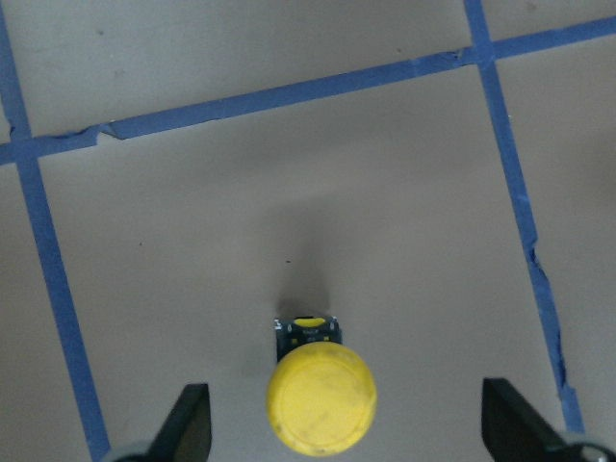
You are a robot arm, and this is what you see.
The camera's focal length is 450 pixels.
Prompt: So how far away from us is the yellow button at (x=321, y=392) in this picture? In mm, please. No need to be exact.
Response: approximately 159 millimetres

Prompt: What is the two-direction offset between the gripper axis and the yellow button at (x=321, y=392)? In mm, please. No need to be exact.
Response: left by 8 millimetres; up by 1 millimetre

